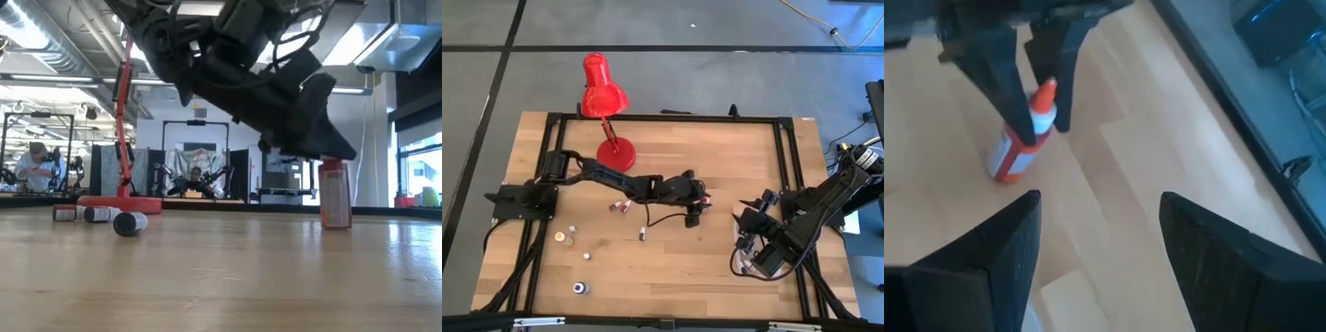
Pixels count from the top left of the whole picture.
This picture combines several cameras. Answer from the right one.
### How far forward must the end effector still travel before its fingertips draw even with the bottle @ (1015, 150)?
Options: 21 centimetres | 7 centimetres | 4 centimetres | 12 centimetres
12 centimetres

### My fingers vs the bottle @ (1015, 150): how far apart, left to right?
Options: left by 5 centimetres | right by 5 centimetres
left by 5 centimetres

